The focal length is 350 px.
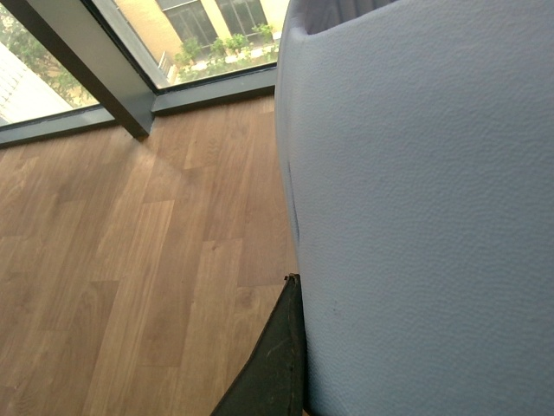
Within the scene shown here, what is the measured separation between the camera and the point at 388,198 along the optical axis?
6.2cm

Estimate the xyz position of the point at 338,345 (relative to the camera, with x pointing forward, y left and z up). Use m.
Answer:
(0.067, -0.012, -0.026)

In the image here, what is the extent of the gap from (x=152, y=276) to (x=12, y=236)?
0.570 meters

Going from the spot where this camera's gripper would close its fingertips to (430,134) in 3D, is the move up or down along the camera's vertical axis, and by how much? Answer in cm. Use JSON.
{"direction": "up", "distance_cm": 3.5}

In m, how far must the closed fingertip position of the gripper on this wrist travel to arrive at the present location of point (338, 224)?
0.038

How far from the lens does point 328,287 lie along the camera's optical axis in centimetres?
7.2

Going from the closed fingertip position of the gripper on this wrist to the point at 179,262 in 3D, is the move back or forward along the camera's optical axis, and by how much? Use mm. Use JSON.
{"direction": "forward", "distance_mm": 685}

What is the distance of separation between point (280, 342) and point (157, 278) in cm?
77.4

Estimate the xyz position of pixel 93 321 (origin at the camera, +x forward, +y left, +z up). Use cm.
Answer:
(78.4, 41.7, -25.0)

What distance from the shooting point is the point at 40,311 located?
0.854m

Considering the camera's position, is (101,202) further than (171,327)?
Yes

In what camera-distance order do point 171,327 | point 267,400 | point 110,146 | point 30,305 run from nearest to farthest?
1. point 267,400
2. point 171,327
3. point 30,305
4. point 110,146

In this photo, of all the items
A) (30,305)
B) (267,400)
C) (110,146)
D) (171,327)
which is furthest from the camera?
(110,146)

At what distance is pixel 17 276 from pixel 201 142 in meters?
0.625

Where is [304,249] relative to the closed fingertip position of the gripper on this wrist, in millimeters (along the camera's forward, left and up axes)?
(-21, 2, 13)

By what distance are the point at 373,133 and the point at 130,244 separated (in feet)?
2.938

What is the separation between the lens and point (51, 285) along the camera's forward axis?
0.887 metres

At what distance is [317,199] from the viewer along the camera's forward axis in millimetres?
73

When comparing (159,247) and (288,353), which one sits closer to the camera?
(288,353)

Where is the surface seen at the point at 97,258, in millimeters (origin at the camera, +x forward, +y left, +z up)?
(880, 458, -119)

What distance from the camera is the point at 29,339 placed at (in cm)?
82.3

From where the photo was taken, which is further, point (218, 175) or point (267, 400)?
point (218, 175)

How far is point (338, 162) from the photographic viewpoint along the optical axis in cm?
6.7

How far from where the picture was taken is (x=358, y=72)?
0.211 ft

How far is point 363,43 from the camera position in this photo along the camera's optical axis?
0.210ft

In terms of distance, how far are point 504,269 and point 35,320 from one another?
1.043 m

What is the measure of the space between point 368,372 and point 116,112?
111.6 centimetres
